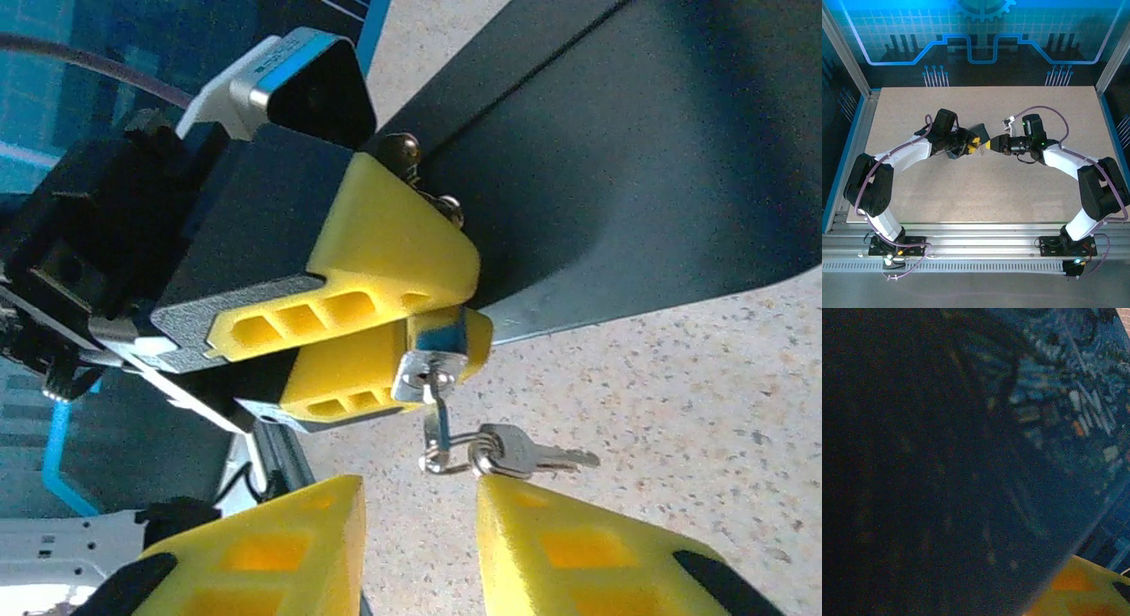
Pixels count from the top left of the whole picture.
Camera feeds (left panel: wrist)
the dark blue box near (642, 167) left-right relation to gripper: right
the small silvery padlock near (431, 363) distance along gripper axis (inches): 1.4
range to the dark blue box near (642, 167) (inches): 3.6
